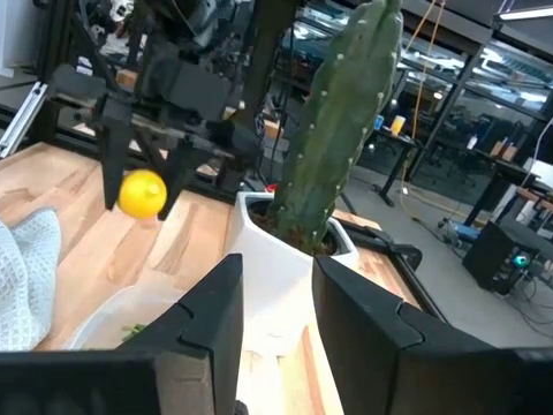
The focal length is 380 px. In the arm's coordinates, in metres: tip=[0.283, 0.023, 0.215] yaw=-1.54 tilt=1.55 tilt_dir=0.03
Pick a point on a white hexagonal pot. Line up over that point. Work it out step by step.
White hexagonal pot: pixel (278, 266)
Going straight down, the gripper lands: below the image
Offset right in the image: about 0.058 m
Offset up in the image: about 0.223 m
Image right, in the arm's axes = (cos(yaw), sin(yaw)) = (cos(-1.54), sin(-1.54)) = (0.031, -1.000)
Image up, in the arm's axes = (-sin(yaw), cos(yaw)) = (1.000, 0.031)
Move = offset right * image right + offset up * image up = 0.058 * (0.031, -1.000) + 0.223 * (1.000, 0.031) = (0.225, -0.051) m
Target = tip + move = (0.283, 0.023) + (0.225, -0.051) = (0.508, -0.028) m
Length of the move = sqrt(0.225^2 + (-0.051)^2) = 0.231 m
Lined up to begin with (within 0.02 m)? 0.231 >= 0.02, so no
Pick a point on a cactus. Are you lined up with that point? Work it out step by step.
Cactus: pixel (351, 82)
Going straight down, the gripper lands: below the image
Offset right in the image: about 0.060 m
Offset up in the image: about 0.250 m
Image right, in the arm's axes = (cos(yaw), sin(yaw)) = (cos(-1.54), sin(-1.54)) = (0.031, -1.000)
Image up, in the arm's axes = (-sin(yaw), cos(yaw)) = (1.000, 0.031)
Move = offset right * image right + offset up * image up = 0.060 * (0.031, -1.000) + 0.250 * (1.000, 0.031) = (0.252, -0.052) m
Target = tip + move = (0.283, 0.023) + (0.252, -0.052) = (0.535, -0.029) m
Length of the move = sqrt(0.252^2 + (-0.052)^2) = 0.257 m
Lined up (within 0.02 m)? 0.257 >= 0.02, so no
